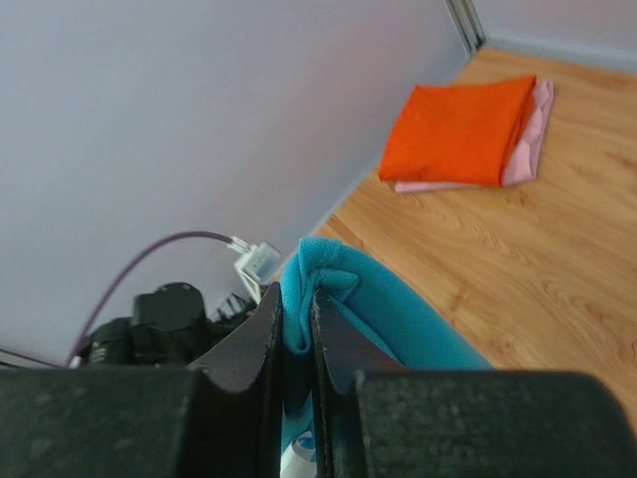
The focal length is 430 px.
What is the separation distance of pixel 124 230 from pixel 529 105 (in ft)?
2.22

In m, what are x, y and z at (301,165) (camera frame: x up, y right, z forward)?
(0.140, -0.033, 0.816)

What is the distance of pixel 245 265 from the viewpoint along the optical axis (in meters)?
0.46

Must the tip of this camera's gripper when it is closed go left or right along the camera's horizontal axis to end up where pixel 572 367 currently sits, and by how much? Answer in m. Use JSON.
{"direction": "right", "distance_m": 0.298}

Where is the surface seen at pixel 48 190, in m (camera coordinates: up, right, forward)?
(0.072, -0.405, 0.620)

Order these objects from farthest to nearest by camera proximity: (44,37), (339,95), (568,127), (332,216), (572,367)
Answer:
1. (332,216)
2. (339,95)
3. (568,127)
4. (44,37)
5. (572,367)

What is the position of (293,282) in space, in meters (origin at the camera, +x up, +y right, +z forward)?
(-0.013, -0.008, 0.129)

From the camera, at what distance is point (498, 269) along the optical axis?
1.982ft

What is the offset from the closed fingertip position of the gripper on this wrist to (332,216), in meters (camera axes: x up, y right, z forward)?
(0.060, 0.032, 0.692)

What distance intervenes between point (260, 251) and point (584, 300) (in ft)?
1.29

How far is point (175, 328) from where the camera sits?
1.245ft

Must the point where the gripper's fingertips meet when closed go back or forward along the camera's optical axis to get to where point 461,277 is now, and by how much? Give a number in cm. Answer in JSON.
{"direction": "forward", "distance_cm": 48.0}

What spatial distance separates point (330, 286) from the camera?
13.5 centimetres

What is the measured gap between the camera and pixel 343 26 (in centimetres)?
73.2

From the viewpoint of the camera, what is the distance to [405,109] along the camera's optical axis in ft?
2.56

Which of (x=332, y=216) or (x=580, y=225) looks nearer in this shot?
(x=580, y=225)

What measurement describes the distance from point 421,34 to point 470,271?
1.566 ft

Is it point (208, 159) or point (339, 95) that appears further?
point (339, 95)

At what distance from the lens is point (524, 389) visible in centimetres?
3.3

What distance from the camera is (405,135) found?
2.430 feet

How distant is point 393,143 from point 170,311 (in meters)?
0.51

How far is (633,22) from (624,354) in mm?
452

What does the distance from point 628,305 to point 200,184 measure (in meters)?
0.63

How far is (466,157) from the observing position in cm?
65.3

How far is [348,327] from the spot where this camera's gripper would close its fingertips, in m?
0.05

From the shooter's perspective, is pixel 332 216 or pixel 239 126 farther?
pixel 332 216

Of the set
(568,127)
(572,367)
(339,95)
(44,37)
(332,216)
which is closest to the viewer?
(572,367)
